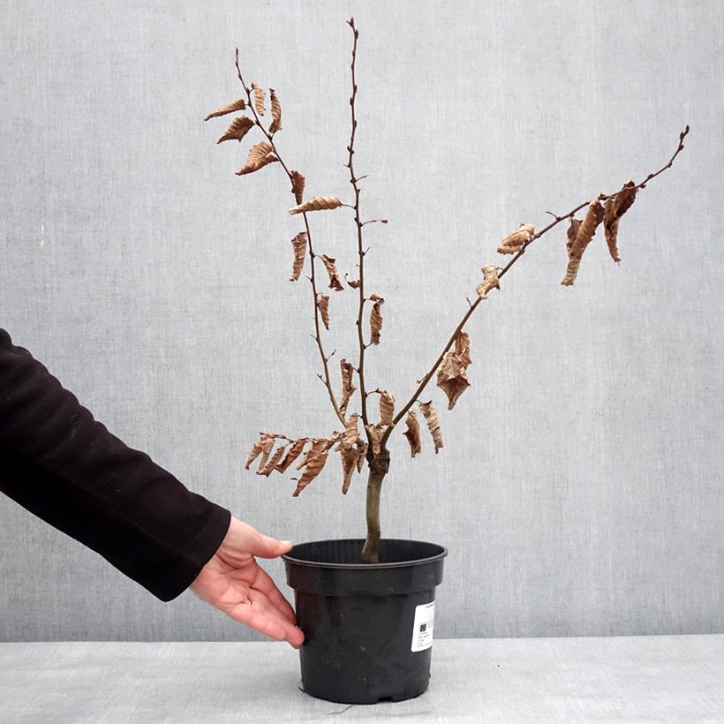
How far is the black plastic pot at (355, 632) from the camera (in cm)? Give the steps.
Edge pixels: (360, 539), (360, 704)
Real size ≈ 19.5 cm
Apparent size = 704 − 539 = 165 px
Focal length ≈ 910 px
Distance from the camera = focal length × real size / apparent size = 910 × 19.5 / 165 = 107.5 cm
